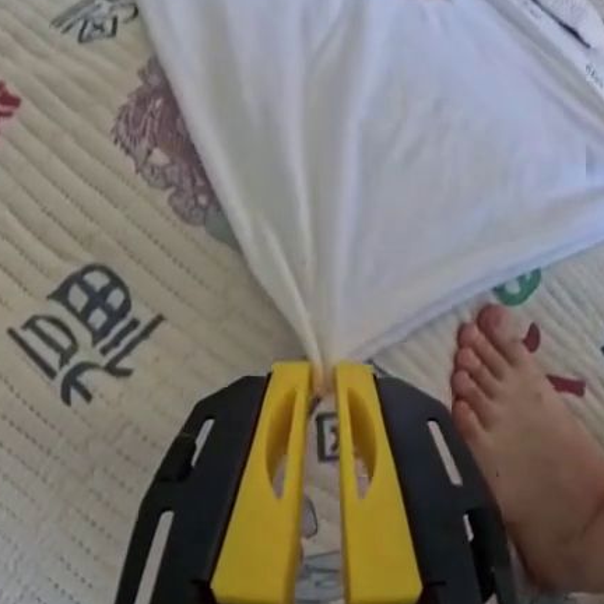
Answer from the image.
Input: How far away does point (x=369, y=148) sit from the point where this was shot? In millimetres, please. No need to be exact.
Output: Roughly 277 mm
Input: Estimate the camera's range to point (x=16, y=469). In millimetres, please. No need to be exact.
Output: Roughly 159 mm
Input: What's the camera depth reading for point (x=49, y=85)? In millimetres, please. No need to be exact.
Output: Roughly 222 mm
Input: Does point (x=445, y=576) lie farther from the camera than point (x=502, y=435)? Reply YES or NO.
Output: NO
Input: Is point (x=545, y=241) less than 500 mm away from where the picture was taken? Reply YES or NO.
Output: YES
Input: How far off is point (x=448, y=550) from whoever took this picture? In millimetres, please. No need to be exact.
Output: Roughly 60 mm
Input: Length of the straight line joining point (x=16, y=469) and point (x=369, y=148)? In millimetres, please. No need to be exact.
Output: Roughly 301 mm
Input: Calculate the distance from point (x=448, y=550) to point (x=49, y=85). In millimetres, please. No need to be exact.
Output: Roughly 328 mm
